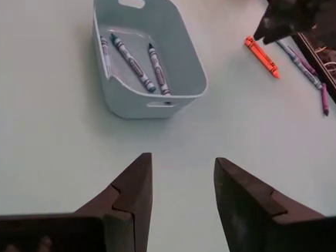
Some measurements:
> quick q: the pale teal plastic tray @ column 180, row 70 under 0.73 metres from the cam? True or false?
True.
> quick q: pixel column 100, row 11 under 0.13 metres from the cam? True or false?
False.
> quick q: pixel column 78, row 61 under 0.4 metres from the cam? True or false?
True.
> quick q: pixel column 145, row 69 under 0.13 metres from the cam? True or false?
False.
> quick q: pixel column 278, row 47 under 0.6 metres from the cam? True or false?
True.
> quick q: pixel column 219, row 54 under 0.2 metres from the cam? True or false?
False.
